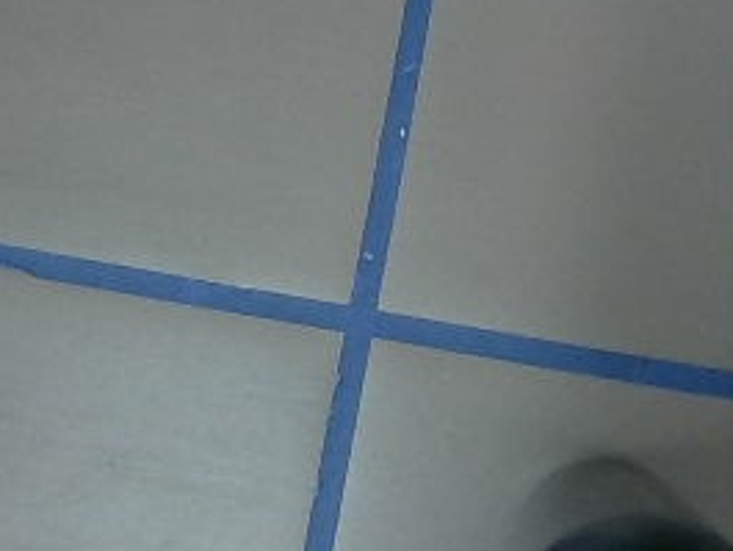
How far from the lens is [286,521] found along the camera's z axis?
461mm

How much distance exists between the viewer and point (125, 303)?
1.550 ft

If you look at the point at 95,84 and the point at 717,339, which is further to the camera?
the point at 95,84

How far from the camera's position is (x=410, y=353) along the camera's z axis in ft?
1.500

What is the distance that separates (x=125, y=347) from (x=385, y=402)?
3.80 inches

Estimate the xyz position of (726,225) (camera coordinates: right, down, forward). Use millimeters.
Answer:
(126, -17, 442)

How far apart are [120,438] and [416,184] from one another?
140mm

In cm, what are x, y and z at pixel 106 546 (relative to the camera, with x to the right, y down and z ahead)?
(-9.2, 9.5, 47.1)

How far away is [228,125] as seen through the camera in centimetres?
46.9

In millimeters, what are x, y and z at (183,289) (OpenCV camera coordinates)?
(-66, 5, 470)

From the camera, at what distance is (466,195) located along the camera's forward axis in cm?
45.6

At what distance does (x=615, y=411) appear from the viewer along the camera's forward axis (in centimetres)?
44.6

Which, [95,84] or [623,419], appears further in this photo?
[95,84]

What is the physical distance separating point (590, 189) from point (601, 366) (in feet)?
0.204

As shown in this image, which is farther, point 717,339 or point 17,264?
point 17,264

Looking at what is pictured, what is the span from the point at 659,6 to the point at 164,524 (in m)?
0.255

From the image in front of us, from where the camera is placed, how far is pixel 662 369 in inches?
17.46

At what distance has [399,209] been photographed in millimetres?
459

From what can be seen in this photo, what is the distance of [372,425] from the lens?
0.458 m

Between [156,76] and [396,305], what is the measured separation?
12.3cm
